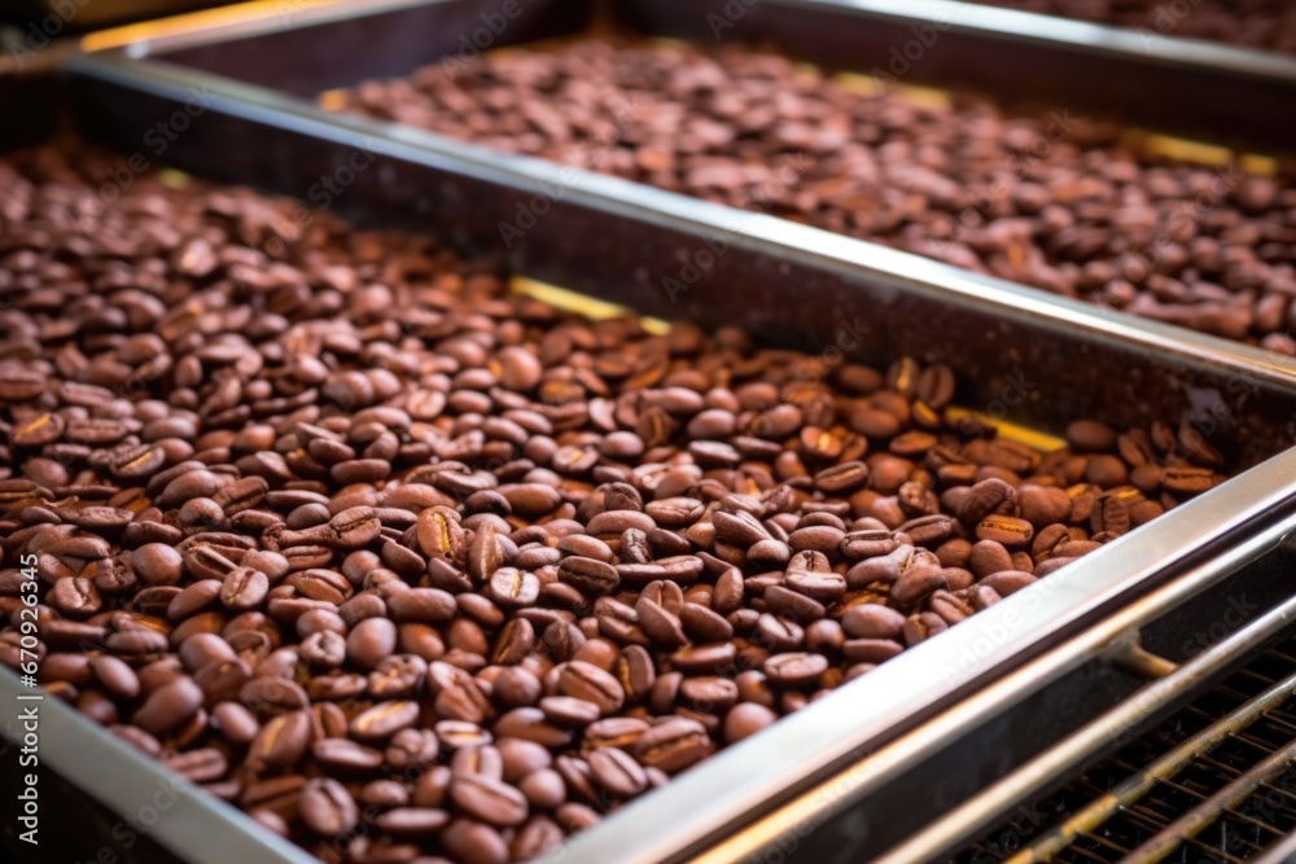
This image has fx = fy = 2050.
the roasted coffee bean @ (674, 745) span - 12 millimetres
the roasted coffee bean @ (674, 745) breadth - 8 millimetres
the roasted coffee bean @ (674, 745) z-depth - 308 millimetres
